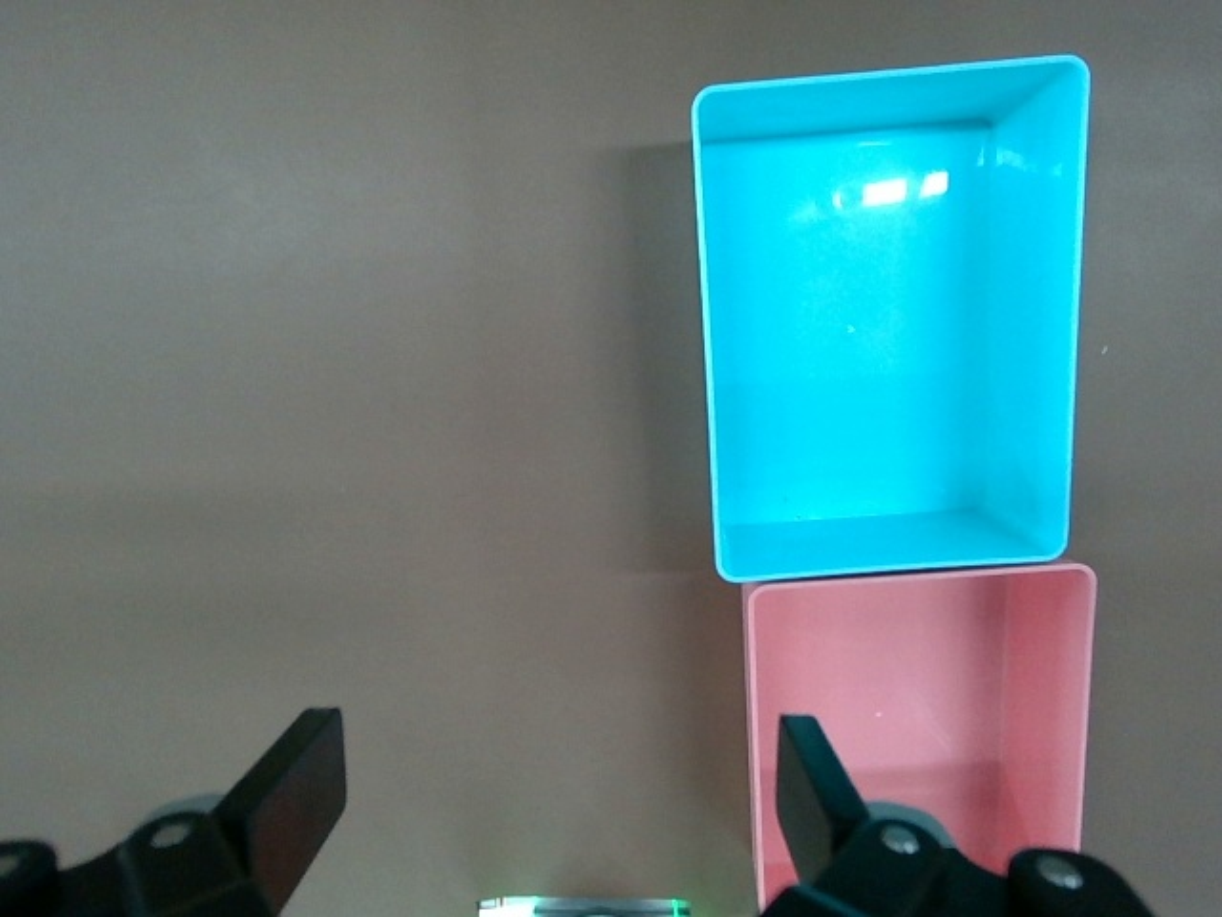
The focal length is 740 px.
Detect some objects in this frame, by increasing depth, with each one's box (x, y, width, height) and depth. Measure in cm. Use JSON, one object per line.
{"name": "blue plastic bin", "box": [693, 57, 395, 526], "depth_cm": 55.9}
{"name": "pink plastic bin", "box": [745, 564, 351, 342], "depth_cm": 62.2}

